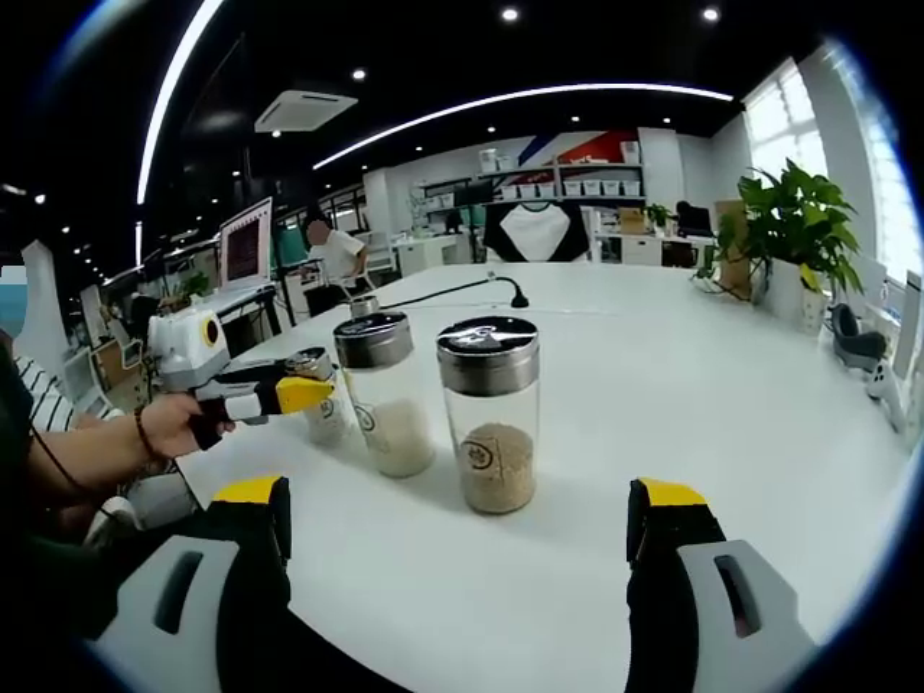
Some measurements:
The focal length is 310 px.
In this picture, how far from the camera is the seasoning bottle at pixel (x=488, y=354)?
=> 5.5 inches.
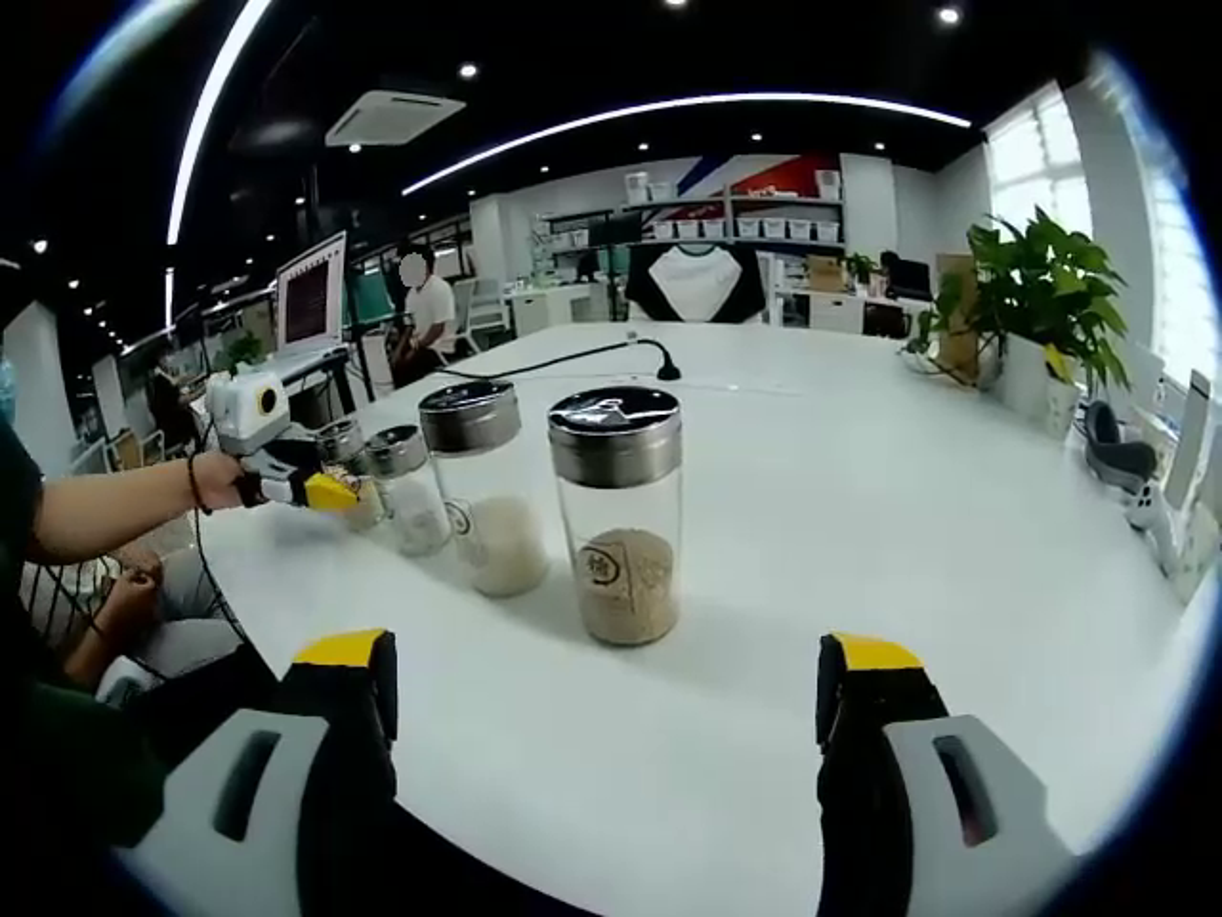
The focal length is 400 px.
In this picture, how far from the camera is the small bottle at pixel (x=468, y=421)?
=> 7.3 inches.
